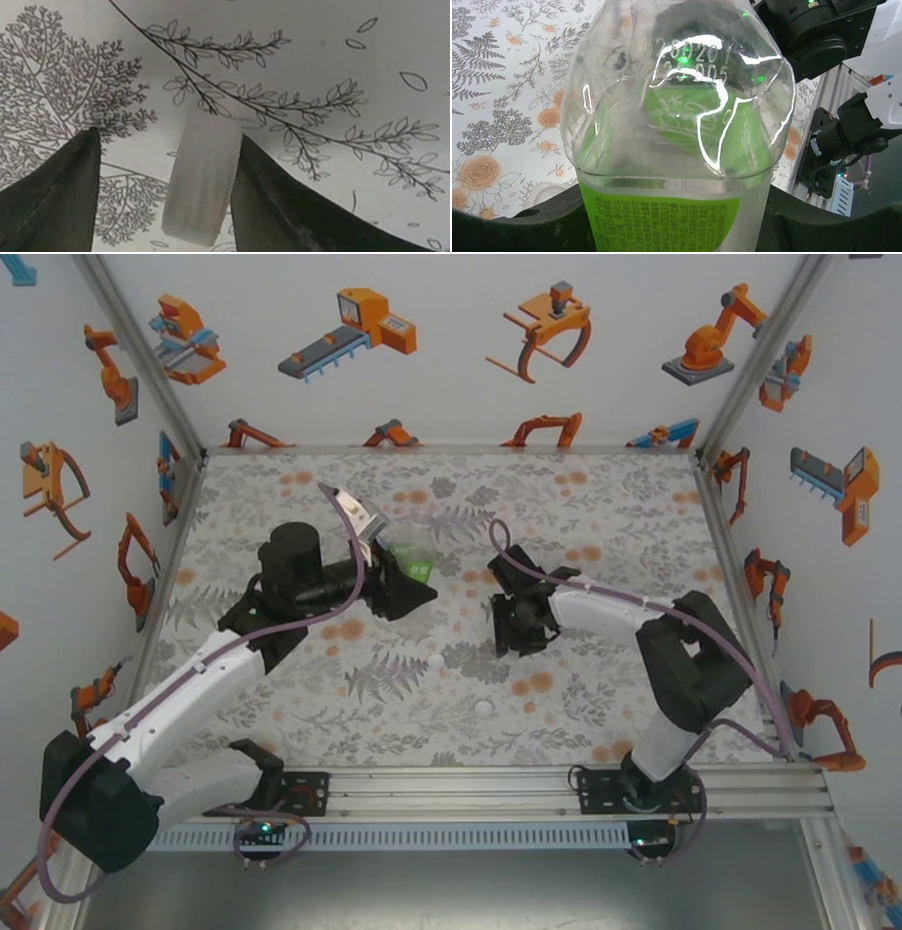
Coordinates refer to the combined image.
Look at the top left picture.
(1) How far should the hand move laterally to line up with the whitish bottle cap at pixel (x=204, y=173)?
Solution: 11 mm to the right
